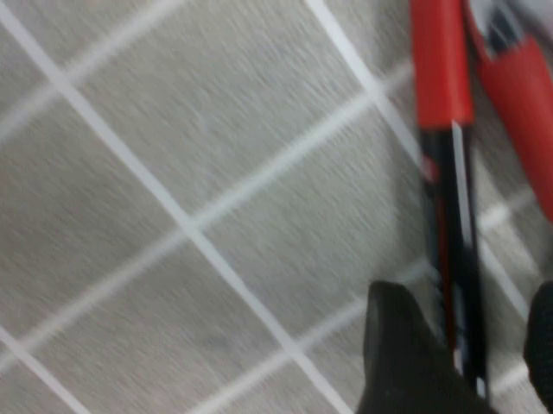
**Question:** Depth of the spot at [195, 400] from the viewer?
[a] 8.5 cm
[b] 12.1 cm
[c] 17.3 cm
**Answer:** [b] 12.1 cm

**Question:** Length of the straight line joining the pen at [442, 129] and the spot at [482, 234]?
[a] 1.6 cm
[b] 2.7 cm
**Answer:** [b] 2.7 cm

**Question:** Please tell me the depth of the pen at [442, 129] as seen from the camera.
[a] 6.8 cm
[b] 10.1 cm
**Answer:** [b] 10.1 cm

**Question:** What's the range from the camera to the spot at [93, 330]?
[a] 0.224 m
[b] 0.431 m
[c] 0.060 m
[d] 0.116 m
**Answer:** [d] 0.116 m

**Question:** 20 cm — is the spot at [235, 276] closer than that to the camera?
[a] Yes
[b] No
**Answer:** [a] Yes

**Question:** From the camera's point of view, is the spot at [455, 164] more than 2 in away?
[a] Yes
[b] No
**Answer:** [a] Yes

